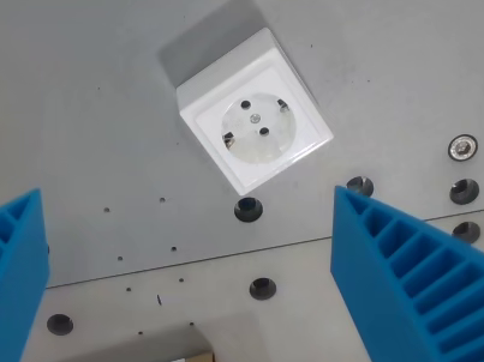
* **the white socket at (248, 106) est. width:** 6 cm
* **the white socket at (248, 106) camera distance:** 40 cm
